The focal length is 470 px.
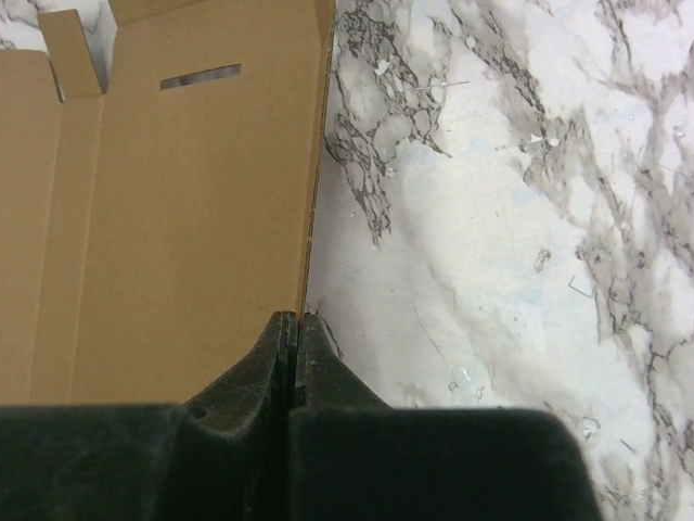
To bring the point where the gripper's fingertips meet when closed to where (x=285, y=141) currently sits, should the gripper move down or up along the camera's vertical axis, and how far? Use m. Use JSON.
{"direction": "up", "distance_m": 0.065}

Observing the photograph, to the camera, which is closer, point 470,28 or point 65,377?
point 65,377

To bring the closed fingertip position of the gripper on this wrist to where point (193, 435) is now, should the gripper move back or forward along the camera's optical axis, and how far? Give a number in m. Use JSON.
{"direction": "back", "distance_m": 0.110}

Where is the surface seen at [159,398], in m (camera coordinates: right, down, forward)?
(-0.081, 0.060, 0.198)

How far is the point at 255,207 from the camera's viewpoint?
0.602 feet

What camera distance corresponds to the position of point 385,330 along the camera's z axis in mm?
241

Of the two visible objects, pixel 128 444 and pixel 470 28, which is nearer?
pixel 128 444

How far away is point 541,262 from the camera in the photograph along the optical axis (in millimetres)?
242

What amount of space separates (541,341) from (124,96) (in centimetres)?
23.9

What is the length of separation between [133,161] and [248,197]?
0.072m

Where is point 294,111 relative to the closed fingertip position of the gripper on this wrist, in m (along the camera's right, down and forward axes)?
(-0.005, -0.077, 0.030)

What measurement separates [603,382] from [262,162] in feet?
0.645

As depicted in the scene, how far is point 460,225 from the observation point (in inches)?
9.57

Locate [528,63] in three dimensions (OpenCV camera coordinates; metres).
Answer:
(0.093, -0.101, 0.246)

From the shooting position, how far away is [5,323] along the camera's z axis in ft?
0.751

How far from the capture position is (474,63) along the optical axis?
0.808 ft

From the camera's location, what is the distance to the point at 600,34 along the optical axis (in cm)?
24.7

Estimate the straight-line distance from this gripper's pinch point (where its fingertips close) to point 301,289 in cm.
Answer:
2.1

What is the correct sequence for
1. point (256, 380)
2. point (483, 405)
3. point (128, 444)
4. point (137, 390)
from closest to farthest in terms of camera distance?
point (128, 444)
point (256, 380)
point (137, 390)
point (483, 405)

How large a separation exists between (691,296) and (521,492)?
0.264 meters

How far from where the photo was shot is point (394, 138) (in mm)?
245

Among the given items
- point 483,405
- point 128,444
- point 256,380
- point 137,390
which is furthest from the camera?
point 483,405

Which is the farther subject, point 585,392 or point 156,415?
point 585,392

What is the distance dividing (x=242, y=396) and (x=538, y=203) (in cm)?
20.5

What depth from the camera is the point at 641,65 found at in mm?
246

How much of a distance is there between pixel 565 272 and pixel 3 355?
28.8cm

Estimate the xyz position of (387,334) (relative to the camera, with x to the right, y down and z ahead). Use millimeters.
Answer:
(20, 38, 241)
